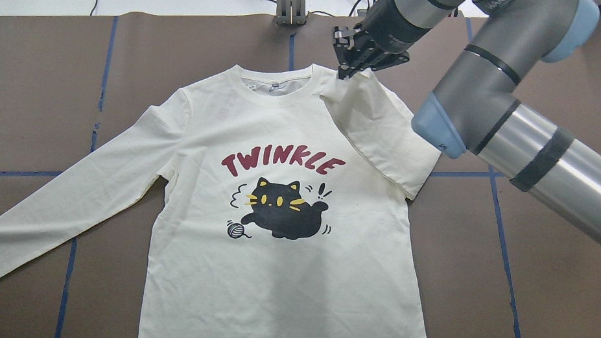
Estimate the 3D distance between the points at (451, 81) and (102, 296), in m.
0.665
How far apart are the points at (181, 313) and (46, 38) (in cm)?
71.5
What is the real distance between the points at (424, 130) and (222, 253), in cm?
45.5
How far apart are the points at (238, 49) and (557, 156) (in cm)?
74.6
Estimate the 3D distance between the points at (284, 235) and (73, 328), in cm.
40.3
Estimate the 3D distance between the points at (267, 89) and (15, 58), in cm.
55.6
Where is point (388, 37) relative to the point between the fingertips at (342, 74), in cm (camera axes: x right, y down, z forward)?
4.4, 0.4, -14.8
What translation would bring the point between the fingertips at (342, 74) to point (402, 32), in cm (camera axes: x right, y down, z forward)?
6.0, 0.4, -16.4
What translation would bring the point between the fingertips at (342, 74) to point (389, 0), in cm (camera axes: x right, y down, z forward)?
4.1, -2.7, -18.0
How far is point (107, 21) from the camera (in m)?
1.029
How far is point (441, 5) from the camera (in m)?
0.510
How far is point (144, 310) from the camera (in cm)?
79.7
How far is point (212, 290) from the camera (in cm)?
81.1
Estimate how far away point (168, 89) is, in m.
0.969
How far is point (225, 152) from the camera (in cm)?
91.0
